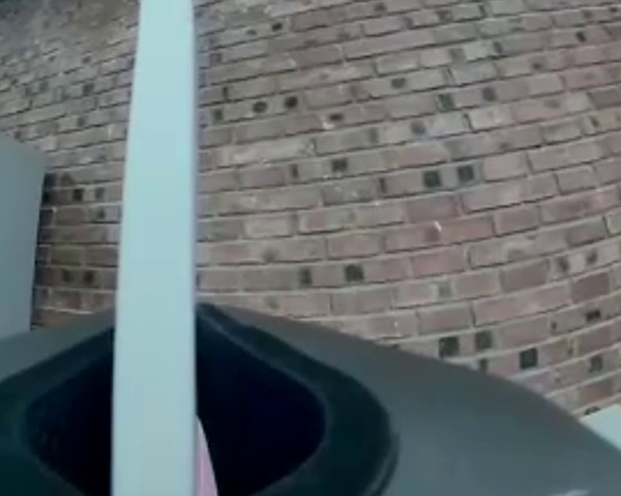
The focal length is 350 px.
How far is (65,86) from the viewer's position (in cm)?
84.5

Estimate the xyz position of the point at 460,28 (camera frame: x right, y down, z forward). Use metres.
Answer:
(0.430, -0.524, 0.813)

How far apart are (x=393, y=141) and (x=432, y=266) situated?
0.931 feet

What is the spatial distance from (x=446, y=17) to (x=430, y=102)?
26.3 centimetres

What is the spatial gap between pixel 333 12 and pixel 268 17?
0.182 m

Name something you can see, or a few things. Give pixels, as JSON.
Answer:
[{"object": "notebook", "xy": [158, 257]}]

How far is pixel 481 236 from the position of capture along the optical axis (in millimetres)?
794

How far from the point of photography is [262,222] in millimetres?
809

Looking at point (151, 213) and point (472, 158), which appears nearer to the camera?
point (151, 213)

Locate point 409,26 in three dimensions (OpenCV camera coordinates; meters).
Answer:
(0.296, -0.543, 0.816)

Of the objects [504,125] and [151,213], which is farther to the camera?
[504,125]

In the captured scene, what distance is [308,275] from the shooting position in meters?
0.802

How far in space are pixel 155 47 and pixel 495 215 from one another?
84.4 centimetres

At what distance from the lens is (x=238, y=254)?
0.808 meters

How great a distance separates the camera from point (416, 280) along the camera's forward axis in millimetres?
796

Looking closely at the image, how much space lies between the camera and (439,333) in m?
0.789

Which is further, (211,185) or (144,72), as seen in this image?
(211,185)

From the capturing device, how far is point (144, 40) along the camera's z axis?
0.265ft
